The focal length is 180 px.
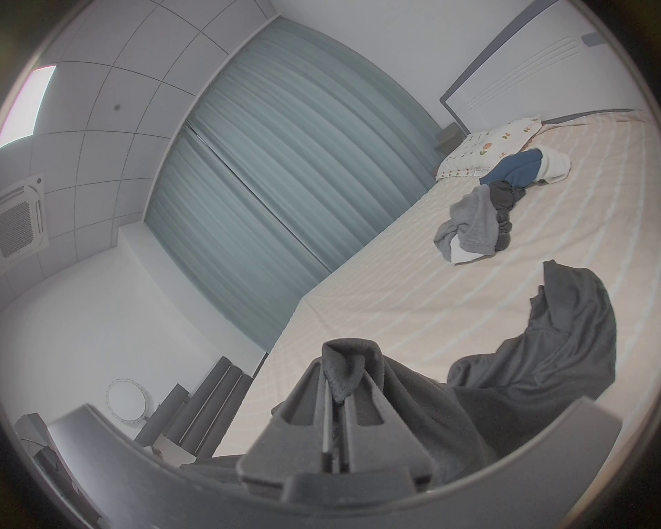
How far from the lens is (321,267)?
1789 mm

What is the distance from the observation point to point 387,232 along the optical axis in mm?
1185

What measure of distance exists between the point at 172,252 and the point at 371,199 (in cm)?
271.6

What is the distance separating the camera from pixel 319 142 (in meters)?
1.384

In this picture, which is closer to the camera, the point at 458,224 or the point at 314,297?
the point at 458,224

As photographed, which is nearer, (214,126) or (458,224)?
(458,224)

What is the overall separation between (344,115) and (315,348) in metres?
1.756

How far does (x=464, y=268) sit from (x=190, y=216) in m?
2.557

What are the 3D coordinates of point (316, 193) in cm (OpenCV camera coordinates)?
(-11.6, -64.6, 154.7)

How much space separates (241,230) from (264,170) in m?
0.672

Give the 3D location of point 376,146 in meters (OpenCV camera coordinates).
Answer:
(0.401, -1.020, 1.340)

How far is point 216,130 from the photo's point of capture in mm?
1415

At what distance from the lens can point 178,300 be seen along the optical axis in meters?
1.842

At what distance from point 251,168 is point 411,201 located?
1545 mm

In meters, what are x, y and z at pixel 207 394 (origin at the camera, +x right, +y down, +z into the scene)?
(-1.364, 1.441, 1.464)

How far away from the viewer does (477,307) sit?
281 mm

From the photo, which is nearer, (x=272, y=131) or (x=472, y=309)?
(x=472, y=309)

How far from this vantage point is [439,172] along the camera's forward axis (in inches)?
41.89

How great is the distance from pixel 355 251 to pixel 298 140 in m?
1.164

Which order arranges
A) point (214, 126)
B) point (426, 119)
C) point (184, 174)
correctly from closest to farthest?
point (426, 119) → point (214, 126) → point (184, 174)

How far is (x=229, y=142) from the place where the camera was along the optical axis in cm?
145.2

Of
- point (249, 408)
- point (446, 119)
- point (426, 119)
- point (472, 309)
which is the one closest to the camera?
point (472, 309)

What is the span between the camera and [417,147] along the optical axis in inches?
52.45
